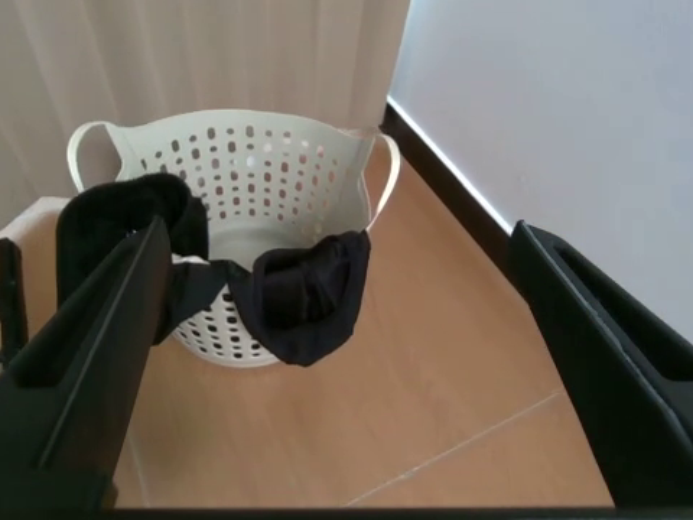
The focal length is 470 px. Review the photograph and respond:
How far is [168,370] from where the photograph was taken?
84.4cm

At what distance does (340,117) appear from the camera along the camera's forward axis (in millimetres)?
1216

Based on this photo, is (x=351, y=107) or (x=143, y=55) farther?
(x=351, y=107)

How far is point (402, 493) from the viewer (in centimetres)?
77.1

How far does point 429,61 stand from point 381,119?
0.232 meters

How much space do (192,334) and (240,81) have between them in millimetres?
569

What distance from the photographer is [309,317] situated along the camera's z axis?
2.074 feet

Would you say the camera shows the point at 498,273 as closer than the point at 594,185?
No

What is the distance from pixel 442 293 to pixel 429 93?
0.468 metres

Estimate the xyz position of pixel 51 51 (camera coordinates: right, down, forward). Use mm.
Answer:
(-504, -357, 761)

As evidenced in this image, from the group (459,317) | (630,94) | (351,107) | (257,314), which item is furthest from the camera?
(351,107)

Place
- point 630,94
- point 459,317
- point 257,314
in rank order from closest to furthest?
point 257,314 → point 630,94 → point 459,317

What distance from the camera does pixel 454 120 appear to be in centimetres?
107.5

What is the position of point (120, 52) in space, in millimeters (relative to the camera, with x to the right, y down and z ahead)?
(-411, -378, 824)

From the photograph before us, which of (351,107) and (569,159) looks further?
(351,107)

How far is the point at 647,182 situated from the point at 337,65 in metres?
0.675

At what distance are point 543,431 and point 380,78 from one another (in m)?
0.853

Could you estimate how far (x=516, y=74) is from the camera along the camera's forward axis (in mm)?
896

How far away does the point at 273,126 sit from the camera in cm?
83.6

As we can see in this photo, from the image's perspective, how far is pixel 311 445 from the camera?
0.796 m

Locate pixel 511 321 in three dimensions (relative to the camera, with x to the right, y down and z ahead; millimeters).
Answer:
(341, 128, 1005)

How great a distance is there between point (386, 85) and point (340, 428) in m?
0.822

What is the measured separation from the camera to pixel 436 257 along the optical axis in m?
1.079
